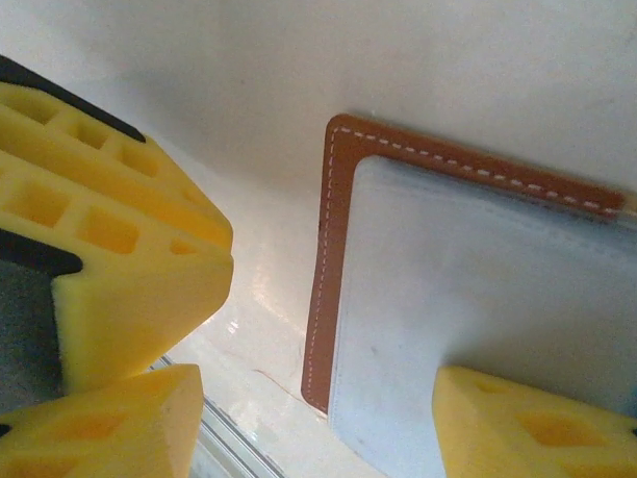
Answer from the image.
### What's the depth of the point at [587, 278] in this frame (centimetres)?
7.0

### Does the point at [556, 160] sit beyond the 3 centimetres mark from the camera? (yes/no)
Yes.

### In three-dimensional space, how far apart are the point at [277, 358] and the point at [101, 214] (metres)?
0.105

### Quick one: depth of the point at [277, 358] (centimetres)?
16.2

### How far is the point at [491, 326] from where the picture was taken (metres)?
0.085

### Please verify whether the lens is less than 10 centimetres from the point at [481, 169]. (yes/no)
Yes.

